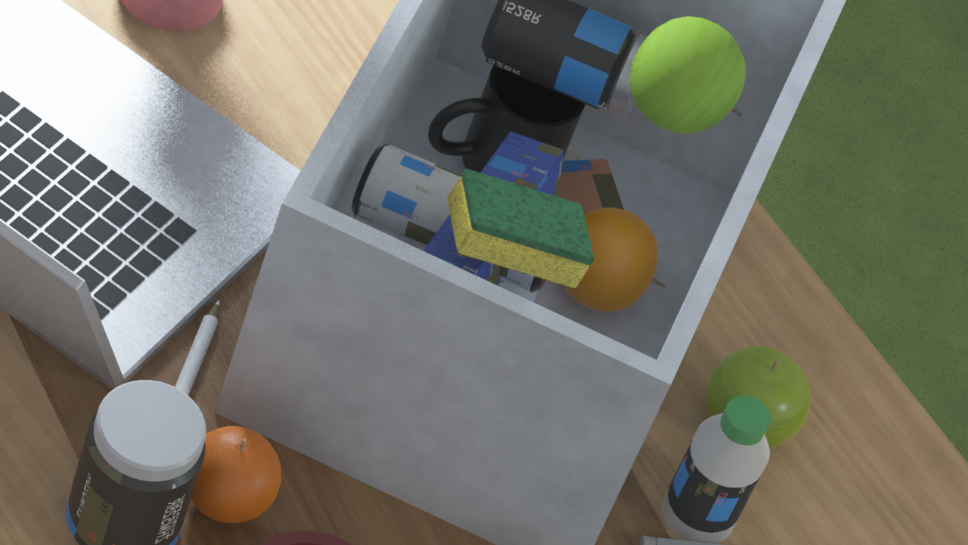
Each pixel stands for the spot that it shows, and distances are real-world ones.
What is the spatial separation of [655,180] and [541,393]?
0.382 meters

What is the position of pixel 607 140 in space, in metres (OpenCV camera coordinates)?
(0.088, -0.094, 2.694)

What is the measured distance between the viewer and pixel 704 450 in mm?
2441

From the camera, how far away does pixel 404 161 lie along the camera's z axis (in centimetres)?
246.4

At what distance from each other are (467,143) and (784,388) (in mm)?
289

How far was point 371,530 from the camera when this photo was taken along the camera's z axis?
244.1 centimetres

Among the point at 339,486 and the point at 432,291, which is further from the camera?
the point at 339,486

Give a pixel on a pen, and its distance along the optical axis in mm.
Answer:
(198, 350), 2482 mm

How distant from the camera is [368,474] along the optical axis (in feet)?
8.054

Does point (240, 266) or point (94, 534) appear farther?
point (240, 266)

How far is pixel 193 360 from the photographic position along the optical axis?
247.6 cm

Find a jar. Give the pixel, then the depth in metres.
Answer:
[137, 467], 2.294 metres

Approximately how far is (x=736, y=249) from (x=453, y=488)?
0.342m

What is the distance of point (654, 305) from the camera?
2.610 m

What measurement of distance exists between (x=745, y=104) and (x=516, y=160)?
210mm

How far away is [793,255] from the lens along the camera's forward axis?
267.5 cm

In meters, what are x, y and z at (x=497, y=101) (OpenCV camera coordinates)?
(0.009, -0.117, 2.578)

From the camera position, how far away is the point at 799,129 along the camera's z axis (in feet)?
11.884
